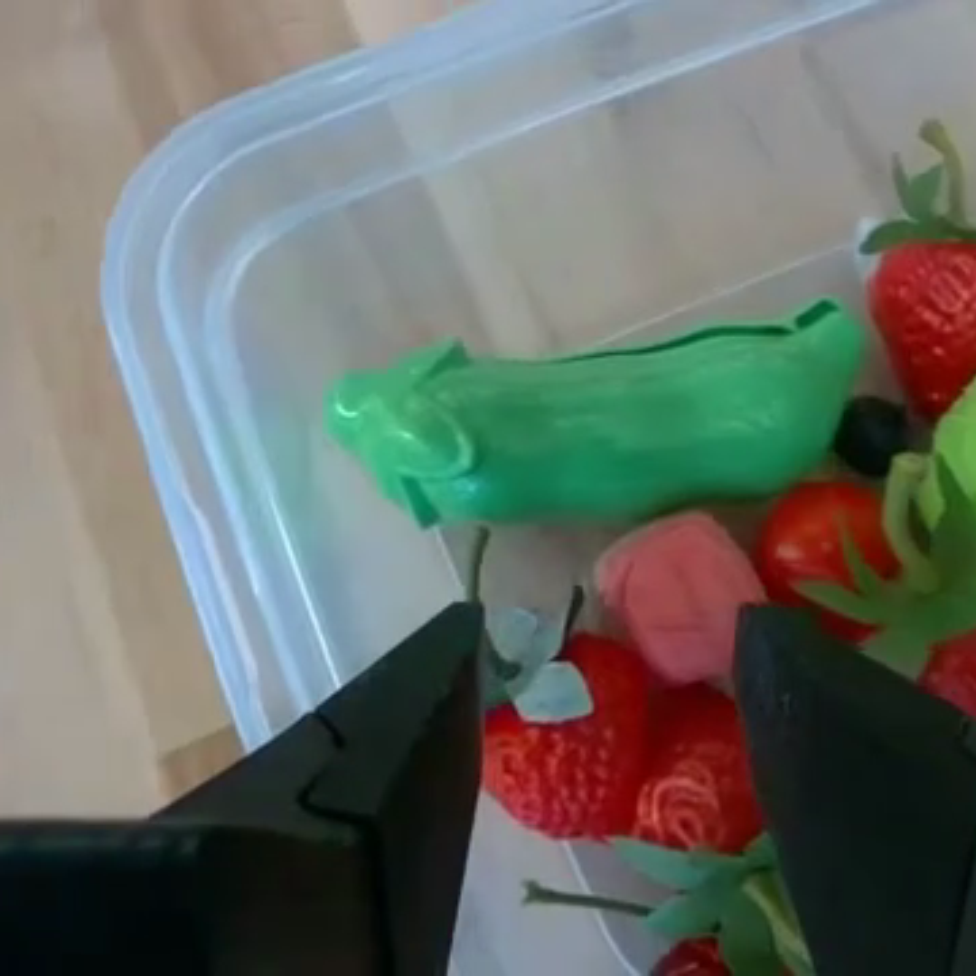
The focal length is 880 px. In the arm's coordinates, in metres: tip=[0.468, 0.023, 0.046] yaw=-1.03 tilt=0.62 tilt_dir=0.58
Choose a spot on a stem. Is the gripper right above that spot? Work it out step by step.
Stem: pixel (535, 896)
Spot straight below the gripper: (615, 674)
Gap right in the image: about -0.014 m
Gap up in the image: about -0.037 m
Image right, in the arm's axes = (cos(yaw), sin(yaw)) = (cos(-1.03), sin(-1.03)) = (0.515, -0.857)
Image up, in the arm's axes = (-sin(yaw), cos(yaw)) = (0.857, 0.515)
Move = gap right * image right + gap up * image up = -0.014 * (0.515, -0.857) + (-0.037) * (0.857, 0.515) = (-0.039, -0.007) m
New position = tip + move = (0.468, 0.023) + (-0.039, -0.007) = (0.429, 0.016) m
Length of the move = sqrt((-0.039)^2 + (-0.007)^2) = 0.040 m
Lined up (within 0.02 m)? 0.040 >= 0.02, so no
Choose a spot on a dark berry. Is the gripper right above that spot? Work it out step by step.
Dark berry: pixel (874, 435)
Spot straight below the gripper: (615, 674)
Gap right in the image: about 0.049 m
Gap up in the image: about 0.043 m
Image right, in the arm's axes = (cos(yaw), sin(yaw)) = (cos(-1.03), sin(-1.03)) = (0.515, -0.857)
Image up, in the arm's axes = (-sin(yaw), cos(yaw)) = (0.857, 0.515)
Move = gap right * image right + gap up * image up = 0.049 * (0.515, -0.857) + 0.043 * (0.857, 0.515) = (0.062, -0.020) m
New position = tip + move = (0.468, 0.023) + (0.062, -0.020) = (0.530, 0.003) m
Length of the move = sqrt(0.062^2 + (-0.020)^2) = 0.065 m
Lined up (within 0.02 m)? 0.065 >= 0.02, so no
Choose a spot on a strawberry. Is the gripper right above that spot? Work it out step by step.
Strawberry: pixel (698, 814)
Spot straight below the gripper: (615, 674)
Gap right in the image: about 0.013 m
Gap up in the image: about -0.022 m
Image right, in the arm's axes = (cos(yaw), sin(yaw)) = (cos(-1.03), sin(-1.03)) = (0.515, -0.857)
Image up, in the arm's axes = (-sin(yaw), cos(yaw)) = (0.857, 0.515)
Move = gap right * image right + gap up * image up = 0.013 * (0.515, -0.857) + (-0.022) * (0.857, 0.515) = (-0.012, -0.022) m
New position = tip + move = (0.468, 0.023) + (-0.012, -0.022) = (0.456, 0.001) m
Length of the move = sqrt((-0.012)^2 + (-0.022)^2) = 0.025 m
Lined up (within 0.02 m)? 0.025 >= 0.02, so no
